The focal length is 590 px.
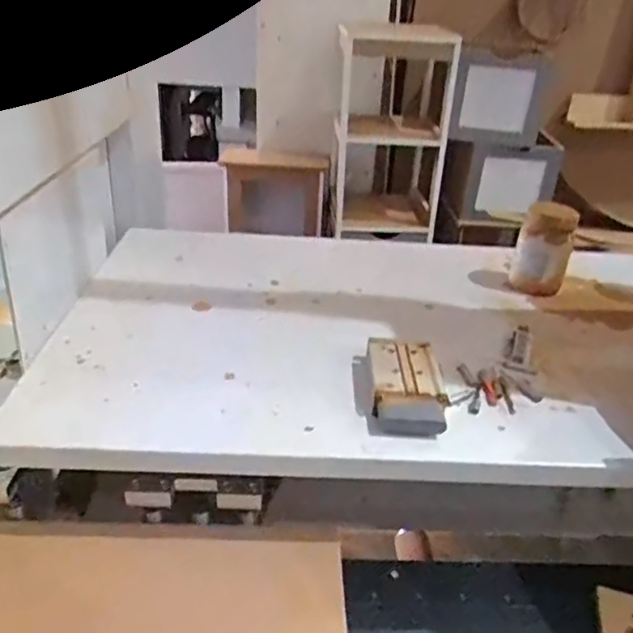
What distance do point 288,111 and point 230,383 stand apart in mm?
1362

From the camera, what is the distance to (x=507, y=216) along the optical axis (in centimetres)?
169.0

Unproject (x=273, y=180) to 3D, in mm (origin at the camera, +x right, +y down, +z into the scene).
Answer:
(-134, -421, 1825)

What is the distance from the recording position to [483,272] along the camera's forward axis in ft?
3.36

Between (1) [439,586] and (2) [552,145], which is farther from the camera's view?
(2) [552,145]

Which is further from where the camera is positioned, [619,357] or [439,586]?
[619,357]

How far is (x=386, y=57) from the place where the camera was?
71.06 inches

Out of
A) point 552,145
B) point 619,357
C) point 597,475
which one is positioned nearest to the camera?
point 597,475

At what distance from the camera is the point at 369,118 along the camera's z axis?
1.93m

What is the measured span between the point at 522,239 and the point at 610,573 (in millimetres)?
524

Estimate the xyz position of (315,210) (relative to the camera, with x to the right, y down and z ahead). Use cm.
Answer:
(-0.4, -33.2, 186.1)

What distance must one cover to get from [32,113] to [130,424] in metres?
0.39

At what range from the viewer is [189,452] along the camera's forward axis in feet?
2.00

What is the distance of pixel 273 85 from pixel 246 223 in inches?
17.21

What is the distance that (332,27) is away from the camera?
5.685 ft

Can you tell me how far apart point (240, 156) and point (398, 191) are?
1.809ft

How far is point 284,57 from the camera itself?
5.915 ft

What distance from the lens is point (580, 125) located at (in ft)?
6.27

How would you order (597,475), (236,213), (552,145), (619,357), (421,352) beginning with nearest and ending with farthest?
(597,475) < (421,352) < (619,357) < (552,145) < (236,213)

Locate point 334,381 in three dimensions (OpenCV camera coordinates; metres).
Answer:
(0.023, 0.081, 0.740)

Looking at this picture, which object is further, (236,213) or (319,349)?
(236,213)

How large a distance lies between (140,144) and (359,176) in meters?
0.97

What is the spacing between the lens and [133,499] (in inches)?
25.24
